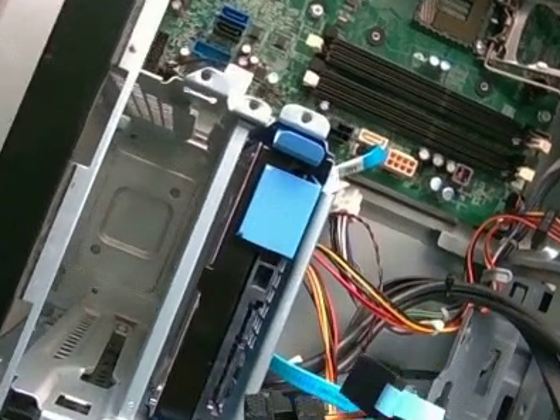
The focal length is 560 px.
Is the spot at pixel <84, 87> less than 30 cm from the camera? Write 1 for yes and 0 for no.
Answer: 1
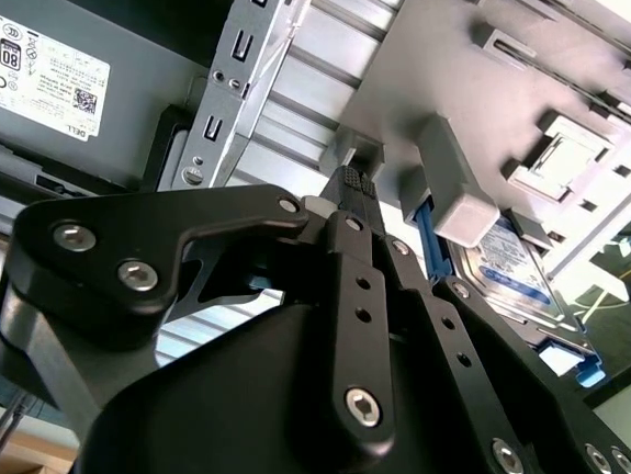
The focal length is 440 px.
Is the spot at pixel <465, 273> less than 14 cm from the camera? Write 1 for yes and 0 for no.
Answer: 0
